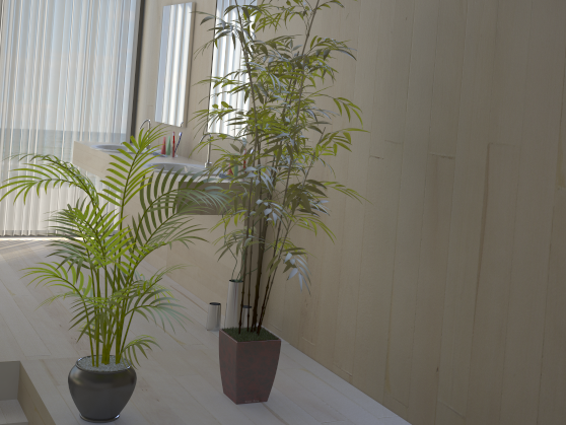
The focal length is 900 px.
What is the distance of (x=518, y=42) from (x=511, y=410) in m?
1.28

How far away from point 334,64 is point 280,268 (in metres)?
1.17

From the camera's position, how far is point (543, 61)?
9.97 feet

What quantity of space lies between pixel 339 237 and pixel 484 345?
111 centimetres

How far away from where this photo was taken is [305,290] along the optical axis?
181 inches

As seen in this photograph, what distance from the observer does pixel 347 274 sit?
4.23 meters

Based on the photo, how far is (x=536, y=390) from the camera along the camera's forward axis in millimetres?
3113

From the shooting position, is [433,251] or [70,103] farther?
[70,103]

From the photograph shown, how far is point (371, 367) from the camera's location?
4.04 metres

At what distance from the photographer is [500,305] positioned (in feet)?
10.7

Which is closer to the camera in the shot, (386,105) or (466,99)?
(466,99)

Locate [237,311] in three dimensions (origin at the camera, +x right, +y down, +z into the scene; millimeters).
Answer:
(-232, 505, 4741)

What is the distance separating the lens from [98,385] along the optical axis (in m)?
3.42

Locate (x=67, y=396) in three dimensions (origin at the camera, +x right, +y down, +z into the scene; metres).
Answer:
(-0.87, 0.73, 3.77)

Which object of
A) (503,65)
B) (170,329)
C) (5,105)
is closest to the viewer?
(503,65)

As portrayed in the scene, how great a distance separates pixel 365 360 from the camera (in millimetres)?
4085

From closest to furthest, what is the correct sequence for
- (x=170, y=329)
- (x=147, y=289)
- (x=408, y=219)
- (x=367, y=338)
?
1. (x=147, y=289)
2. (x=408, y=219)
3. (x=367, y=338)
4. (x=170, y=329)

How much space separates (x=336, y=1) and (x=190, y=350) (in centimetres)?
186

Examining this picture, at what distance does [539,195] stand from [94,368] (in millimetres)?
1743

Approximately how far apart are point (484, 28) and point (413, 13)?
1.59 feet

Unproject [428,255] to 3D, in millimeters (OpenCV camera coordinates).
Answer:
(583, 167, 3651)

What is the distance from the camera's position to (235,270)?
505cm

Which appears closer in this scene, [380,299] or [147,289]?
[147,289]
